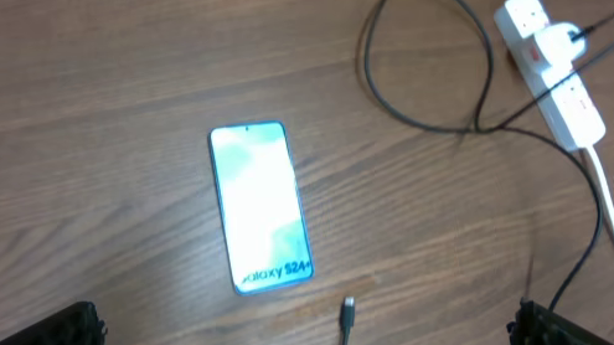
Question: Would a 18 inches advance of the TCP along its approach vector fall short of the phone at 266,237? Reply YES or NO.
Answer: NO

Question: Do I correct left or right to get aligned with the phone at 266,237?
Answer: Left

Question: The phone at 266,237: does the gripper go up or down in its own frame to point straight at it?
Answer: Down

